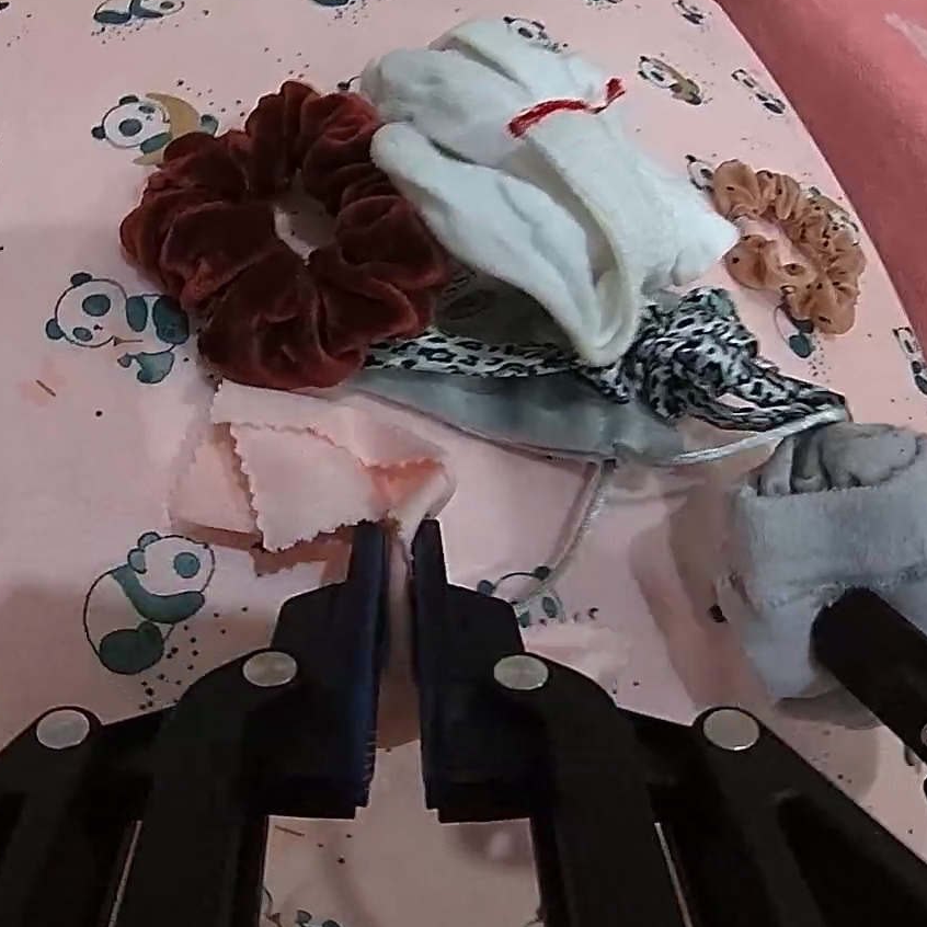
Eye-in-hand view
Does the dark red scrunchie near [282, 320] have a width above 3 inches? (Y/N)
Answer: N
In comparison to the beige scrunchie near [817, 286], how is the leopard-print strip placed relative to the camera: closer or farther?
Answer: closer
Could you check if the dark red scrunchie near [282, 320] is to the left or right of the white sock near [562, 212] in this image?
Answer: left
camera-relative depth of the beige scrunchie near [817, 286] versus the grey sock near [848, 503]: closer or farther?
Answer: farther
